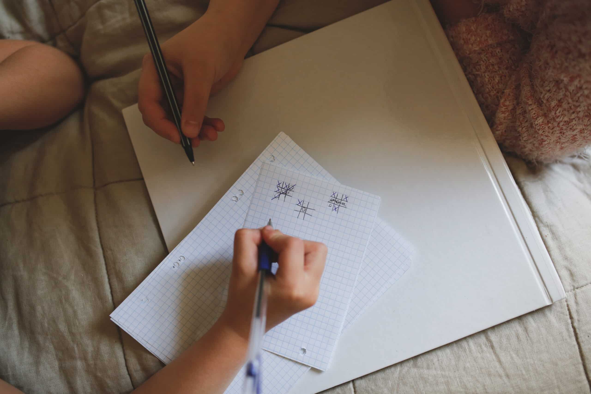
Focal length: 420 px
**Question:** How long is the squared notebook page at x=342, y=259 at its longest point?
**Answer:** 15.3 cm

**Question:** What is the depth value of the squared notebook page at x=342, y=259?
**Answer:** 33.6 cm

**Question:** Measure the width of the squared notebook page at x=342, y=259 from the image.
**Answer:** 9.5 cm

